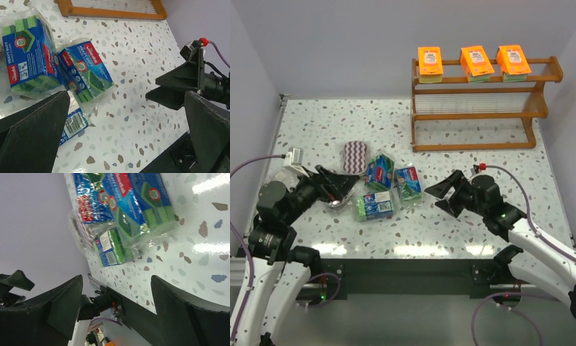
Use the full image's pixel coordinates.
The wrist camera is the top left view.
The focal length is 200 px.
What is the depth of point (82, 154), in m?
0.389
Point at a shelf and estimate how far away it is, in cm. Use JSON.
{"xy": [108, 14], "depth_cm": 59.9}
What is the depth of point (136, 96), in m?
0.570
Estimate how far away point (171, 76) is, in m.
0.389
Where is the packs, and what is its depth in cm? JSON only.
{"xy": [26, 57], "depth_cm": 31.6}
